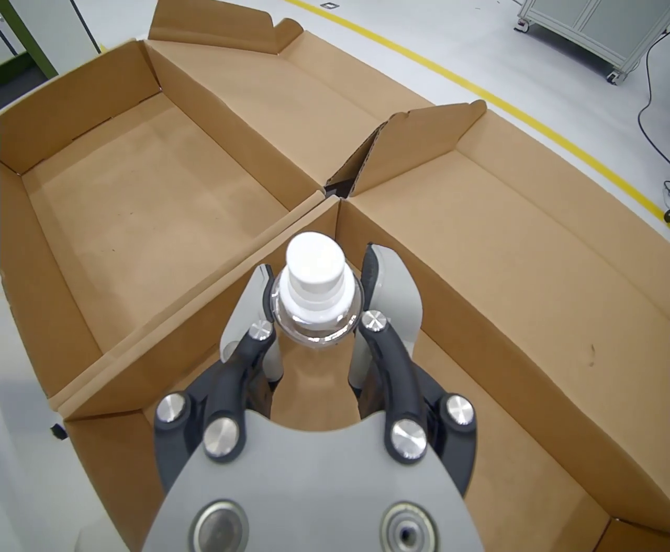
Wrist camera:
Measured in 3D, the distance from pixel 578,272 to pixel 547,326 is 11cm.
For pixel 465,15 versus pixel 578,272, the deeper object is pixel 465,15.
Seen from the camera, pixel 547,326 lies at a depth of 16cm.
